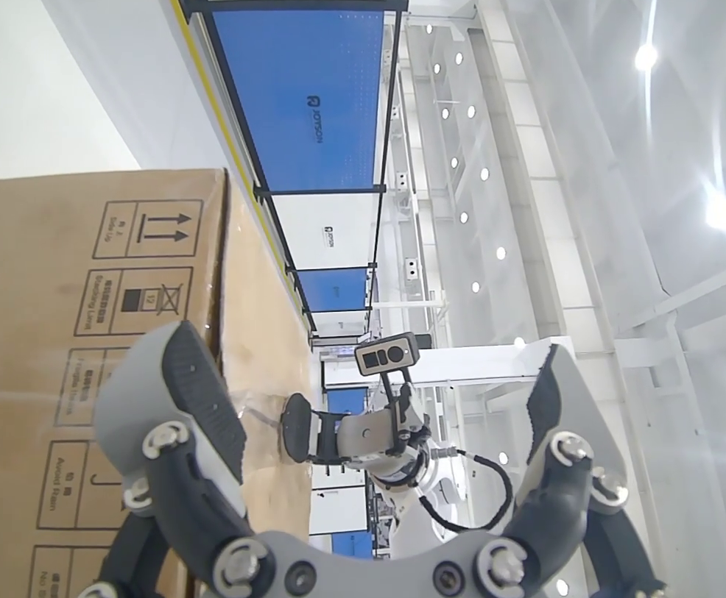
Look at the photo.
[request] Between the spot at pixel (302, 126) and the spot at pixel (388, 432), which is nearer the lens? Reply in plain English.
[reply] Comparing the spot at pixel (388, 432) with the spot at pixel (302, 126), the nearer to the camera is the spot at pixel (388, 432).
[request] Please tell me the depth of the spot at pixel (509, 14) as seen from the camera. Reply in plain English.
[reply] The camera sees the spot at pixel (509, 14) at a depth of 6.14 m.
[request] In this image, which is closer: the spot at pixel (593, 221) or the spot at pixel (138, 420)? Reply in plain English.
[reply] Between the spot at pixel (593, 221) and the spot at pixel (138, 420), the one closer to the camera is the spot at pixel (138, 420).
